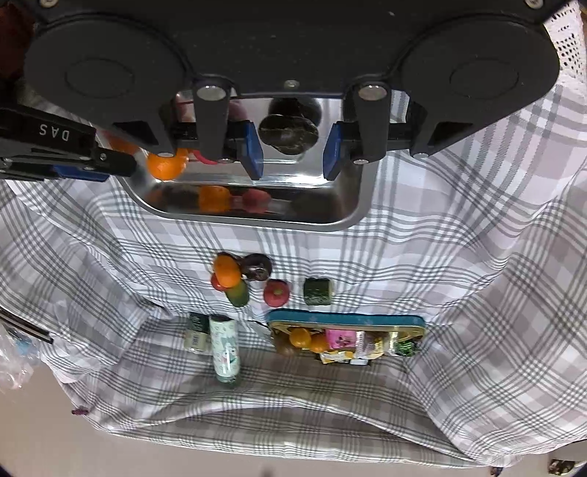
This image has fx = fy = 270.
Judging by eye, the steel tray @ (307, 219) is 261 mm from the camera.
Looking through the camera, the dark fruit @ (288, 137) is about 185 mm away.
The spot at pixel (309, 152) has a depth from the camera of 234 mm.
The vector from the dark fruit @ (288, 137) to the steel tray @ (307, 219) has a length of 95 mm.
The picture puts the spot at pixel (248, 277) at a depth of 354 mm.
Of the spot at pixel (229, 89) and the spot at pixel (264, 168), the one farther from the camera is the spot at pixel (264, 168).
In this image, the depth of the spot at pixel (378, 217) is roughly 259 mm.
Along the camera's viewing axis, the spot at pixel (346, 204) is 245 mm out.
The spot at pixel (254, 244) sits 334 mm from the camera.
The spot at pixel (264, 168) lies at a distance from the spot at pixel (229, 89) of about 200 mm.
